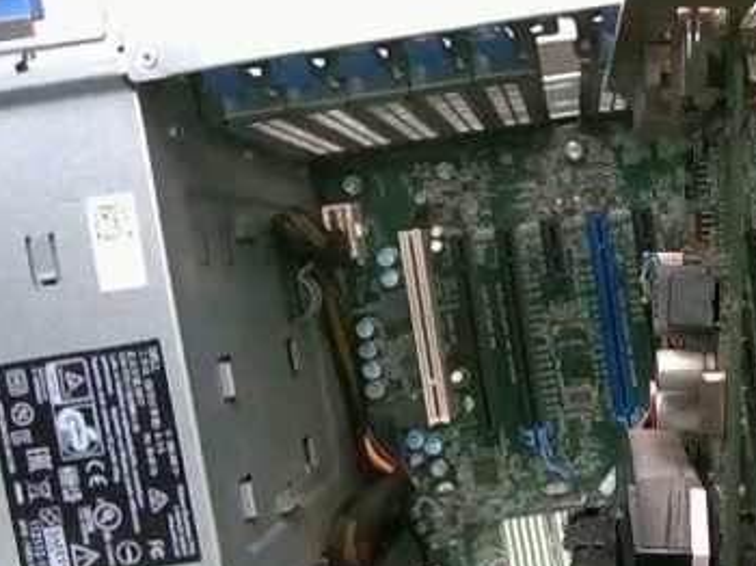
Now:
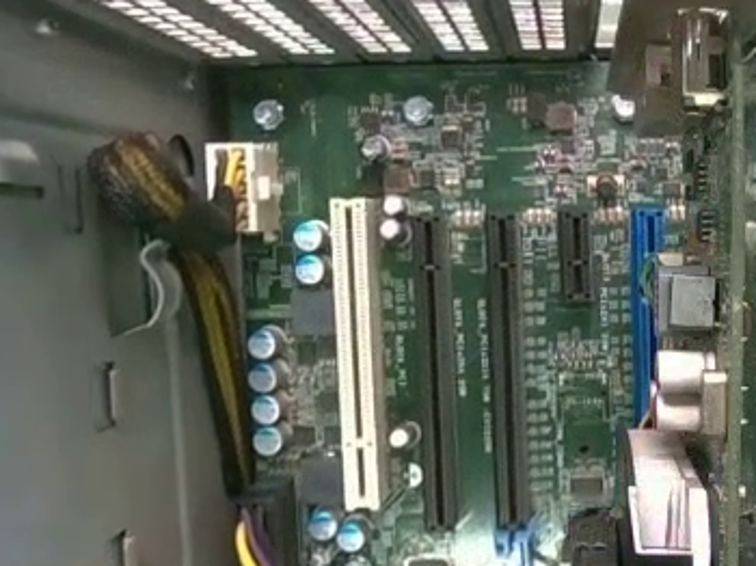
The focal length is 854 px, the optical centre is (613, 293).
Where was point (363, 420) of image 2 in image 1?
[434, 367]
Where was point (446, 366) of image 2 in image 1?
[481, 329]
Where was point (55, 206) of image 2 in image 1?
[260, 249]
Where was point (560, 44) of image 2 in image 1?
[527, 120]
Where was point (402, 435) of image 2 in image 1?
[459, 375]
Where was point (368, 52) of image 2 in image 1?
[412, 140]
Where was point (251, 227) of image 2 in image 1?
[354, 255]
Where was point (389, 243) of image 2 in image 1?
[437, 255]
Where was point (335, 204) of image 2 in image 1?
[402, 235]
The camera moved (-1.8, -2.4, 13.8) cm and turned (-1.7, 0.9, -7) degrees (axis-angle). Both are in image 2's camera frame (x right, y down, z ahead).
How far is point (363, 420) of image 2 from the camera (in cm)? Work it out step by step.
In image 1: (434, 367)
Lens distortion: small
With the camera's turn undone = (434, 367) rotated by (1.7, -0.9, 7) degrees = (414, 319)
Disparity in y = 319 - 420 = -101 px
Pixels from centre = 319 - 293 = 26 px
Depth = (focal length · move down - pixels from centre · move ahead) / disparity = (854 · (-2.4) - 26 · 13.8) / (-101) = (-2049.6 - 358.8) / (-101) = -2408.4 / (-101) = 23.8 cm
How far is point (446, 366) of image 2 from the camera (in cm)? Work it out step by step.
In image 1: (481, 329)
Lens distortion: small
With the camera's turn undone = (481, 329) rotated by (1.7, -0.9, 7) degrees = (465, 287)
Disparity in y = 287 - 366 = -79 px
Pixels from centre = 287 - 293 = -6 px
Depth = (focal length · move down - pixels from centre · move ahead) / disparity = (854 · (-2.4) - (-6) · 13.8) / (-79) = (-2049.6 - (-82.8)) / (-79) = -1966.8 / (-79) = 24.9 cm
